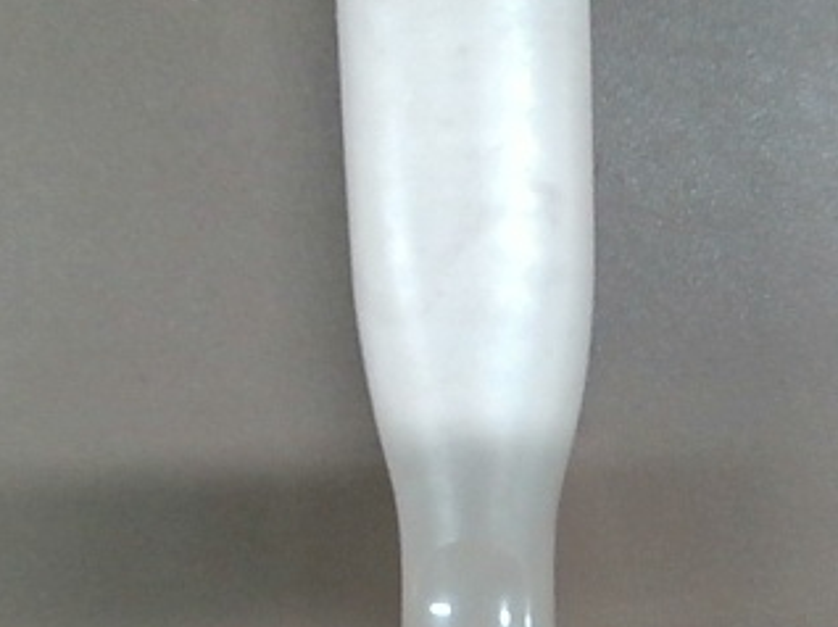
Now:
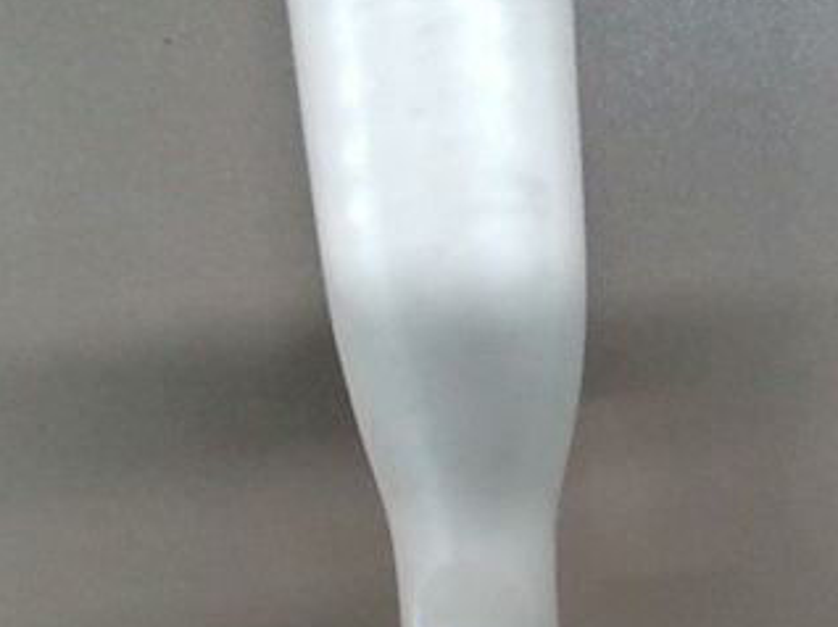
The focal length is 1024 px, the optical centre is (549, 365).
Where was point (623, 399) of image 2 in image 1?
[795, 614]
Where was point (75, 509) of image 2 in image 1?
out of view
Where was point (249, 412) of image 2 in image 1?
hidden
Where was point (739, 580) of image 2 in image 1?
out of view
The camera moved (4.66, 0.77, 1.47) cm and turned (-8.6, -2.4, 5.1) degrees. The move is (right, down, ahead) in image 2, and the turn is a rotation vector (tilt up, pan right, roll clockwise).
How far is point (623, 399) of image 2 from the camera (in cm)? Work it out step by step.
Match in image 1: (795, 614)
Lens distortion: small
With the camera's turn undone = (795, 614) rotated by (8.6, 2.4, -5.1) degrees = (849, 434)
Disparity in x = 849 - 623 = 226 px
Pixels from centre = 849 - 549 = 300 px
Depth = (focal length * move right - pixels from centre * move ahead) / disparity = (1024 * 4.66 - 300 * 1.47) / 226 = (4771.84 - 441) / 226 = 4330.84 / 226 = 19.2 cm
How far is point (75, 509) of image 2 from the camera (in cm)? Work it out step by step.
Match in image 1: out of view, so can't triangulate
Depth ~ 20.1 cm
